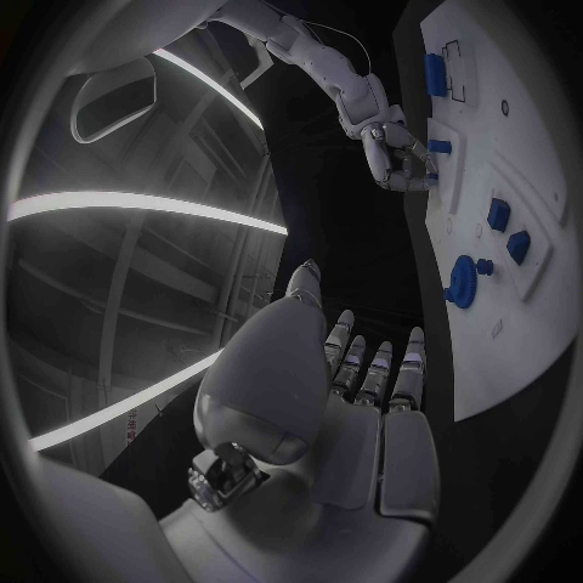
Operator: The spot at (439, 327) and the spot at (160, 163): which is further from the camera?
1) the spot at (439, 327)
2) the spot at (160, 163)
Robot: 2
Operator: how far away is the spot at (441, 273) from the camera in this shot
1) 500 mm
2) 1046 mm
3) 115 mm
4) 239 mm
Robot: 4
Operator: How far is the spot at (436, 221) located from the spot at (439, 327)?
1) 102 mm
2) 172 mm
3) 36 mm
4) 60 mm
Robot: 2
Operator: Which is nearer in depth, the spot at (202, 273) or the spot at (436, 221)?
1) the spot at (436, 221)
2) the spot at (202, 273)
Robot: 1
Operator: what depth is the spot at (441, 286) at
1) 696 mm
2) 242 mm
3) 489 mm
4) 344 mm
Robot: 2
